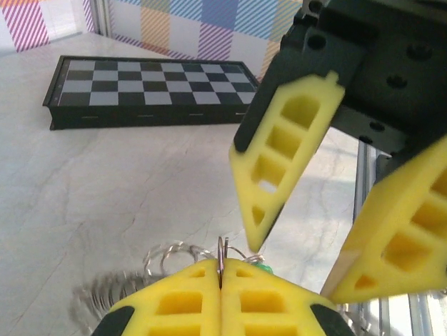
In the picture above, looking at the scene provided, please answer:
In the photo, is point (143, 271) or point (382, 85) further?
point (143, 271)

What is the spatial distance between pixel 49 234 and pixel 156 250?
11.1 centimetres

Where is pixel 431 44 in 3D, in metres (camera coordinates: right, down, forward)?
(0.061, -0.036, 0.083)

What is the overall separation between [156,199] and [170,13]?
56.6 cm

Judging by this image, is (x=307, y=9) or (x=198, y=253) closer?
(x=307, y=9)

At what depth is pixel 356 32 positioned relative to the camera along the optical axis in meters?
0.093

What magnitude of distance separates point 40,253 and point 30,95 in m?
0.326

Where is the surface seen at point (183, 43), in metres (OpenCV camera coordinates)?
(-0.104, -0.327, 0.734)

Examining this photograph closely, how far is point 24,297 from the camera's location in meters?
0.233

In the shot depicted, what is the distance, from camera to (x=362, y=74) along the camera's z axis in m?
0.108

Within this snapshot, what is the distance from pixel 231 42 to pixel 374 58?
2.126 feet

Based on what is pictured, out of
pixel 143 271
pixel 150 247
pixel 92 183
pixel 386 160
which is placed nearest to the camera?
pixel 143 271

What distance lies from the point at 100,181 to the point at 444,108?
34.1 cm

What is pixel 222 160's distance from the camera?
41.2cm

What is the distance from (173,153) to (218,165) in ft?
0.224

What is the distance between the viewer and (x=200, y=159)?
1.337 ft

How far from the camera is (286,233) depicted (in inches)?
12.97

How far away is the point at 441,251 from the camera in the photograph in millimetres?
78

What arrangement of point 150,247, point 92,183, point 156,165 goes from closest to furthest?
point 150,247
point 92,183
point 156,165

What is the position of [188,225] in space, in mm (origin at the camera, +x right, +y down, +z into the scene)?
(-40, 65, 316)

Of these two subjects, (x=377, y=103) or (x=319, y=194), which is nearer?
(x=377, y=103)

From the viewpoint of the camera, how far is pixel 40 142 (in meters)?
0.382

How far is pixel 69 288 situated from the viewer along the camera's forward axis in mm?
245
